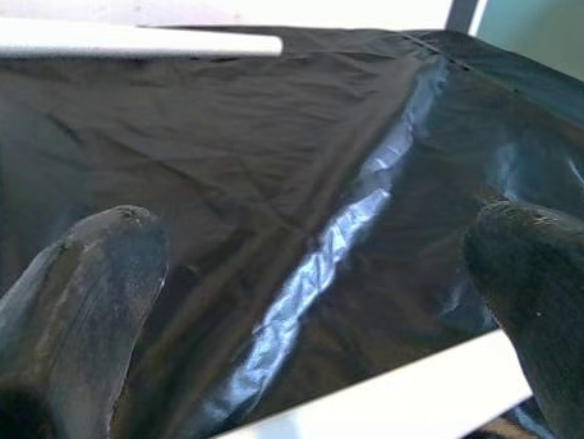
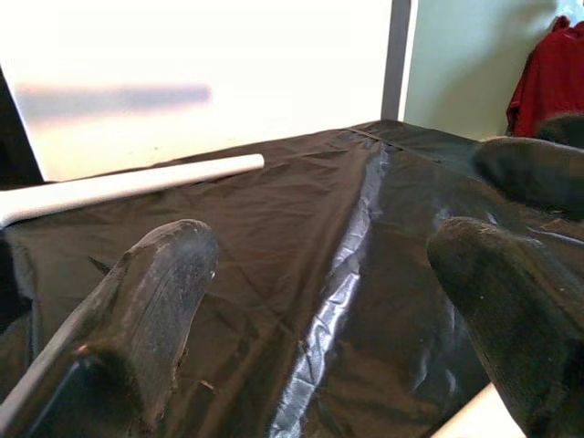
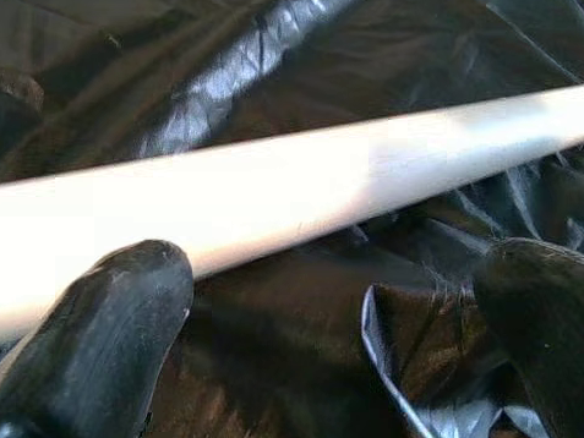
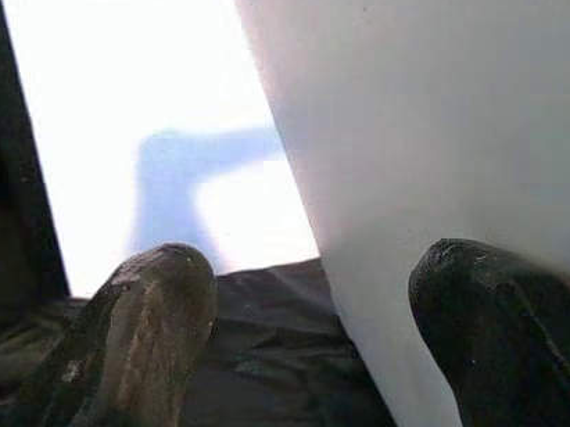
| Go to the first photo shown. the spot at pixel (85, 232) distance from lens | 8 centimeters |
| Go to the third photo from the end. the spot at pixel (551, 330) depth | 6 centimeters |
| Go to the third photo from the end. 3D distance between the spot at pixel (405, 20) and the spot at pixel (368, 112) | 23 centimeters |
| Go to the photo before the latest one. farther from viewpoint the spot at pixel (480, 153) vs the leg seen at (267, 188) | the spot at pixel (480, 153) |
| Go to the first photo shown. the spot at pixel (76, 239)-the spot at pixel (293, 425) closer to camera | the spot at pixel (76, 239) |
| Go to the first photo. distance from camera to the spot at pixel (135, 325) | 9 centimeters |
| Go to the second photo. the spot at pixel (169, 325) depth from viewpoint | 7 centimeters |
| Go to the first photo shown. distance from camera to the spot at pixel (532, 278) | 8 centimeters |
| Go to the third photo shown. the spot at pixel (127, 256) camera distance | 8 centimeters |
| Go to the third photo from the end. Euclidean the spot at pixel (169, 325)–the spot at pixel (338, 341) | 23 centimeters |
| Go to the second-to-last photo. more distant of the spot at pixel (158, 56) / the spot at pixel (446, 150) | the spot at pixel (158, 56) |
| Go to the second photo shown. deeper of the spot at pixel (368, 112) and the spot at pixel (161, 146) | the spot at pixel (368, 112) |
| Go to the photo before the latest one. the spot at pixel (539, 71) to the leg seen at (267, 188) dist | 22 centimeters |
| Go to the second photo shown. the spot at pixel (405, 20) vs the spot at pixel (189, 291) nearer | the spot at pixel (189, 291) |
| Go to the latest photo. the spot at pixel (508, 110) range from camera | 9 centimeters |
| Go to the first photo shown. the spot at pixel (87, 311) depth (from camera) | 7 centimeters |
